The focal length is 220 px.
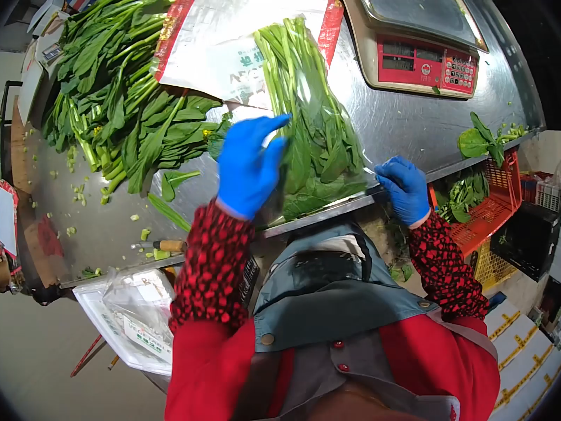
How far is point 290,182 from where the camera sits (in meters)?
0.344

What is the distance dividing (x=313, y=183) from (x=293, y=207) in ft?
0.177

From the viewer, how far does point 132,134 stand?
0.348m

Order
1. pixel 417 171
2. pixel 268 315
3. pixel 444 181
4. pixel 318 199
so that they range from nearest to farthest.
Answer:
pixel 268 315 < pixel 417 171 < pixel 318 199 < pixel 444 181

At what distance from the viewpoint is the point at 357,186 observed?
1.118 feet

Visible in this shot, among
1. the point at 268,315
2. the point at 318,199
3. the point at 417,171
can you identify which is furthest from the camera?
the point at 318,199

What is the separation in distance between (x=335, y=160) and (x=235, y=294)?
24.9 cm

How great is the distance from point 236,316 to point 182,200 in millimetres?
267

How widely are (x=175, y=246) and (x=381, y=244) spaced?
1134 millimetres

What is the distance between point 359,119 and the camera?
35.9 centimetres

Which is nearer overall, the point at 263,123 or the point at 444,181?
the point at 263,123

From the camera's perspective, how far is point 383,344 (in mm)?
172

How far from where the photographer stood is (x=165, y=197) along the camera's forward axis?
42.2 cm

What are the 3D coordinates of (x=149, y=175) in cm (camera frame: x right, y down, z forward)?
(-28.8, -7.6, 40.7)

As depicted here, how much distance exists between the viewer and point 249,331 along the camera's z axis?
0.226 metres

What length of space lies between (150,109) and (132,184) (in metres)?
0.165

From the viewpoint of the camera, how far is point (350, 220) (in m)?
0.768

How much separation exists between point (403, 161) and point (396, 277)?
1.306 m

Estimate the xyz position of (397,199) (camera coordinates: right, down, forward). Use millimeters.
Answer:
(172, -15, 282)

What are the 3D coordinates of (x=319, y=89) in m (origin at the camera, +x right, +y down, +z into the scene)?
(0.061, -0.181, 0.285)

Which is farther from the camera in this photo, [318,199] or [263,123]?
[318,199]

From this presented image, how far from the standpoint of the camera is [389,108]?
347mm

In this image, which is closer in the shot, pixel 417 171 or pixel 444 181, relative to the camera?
pixel 417 171
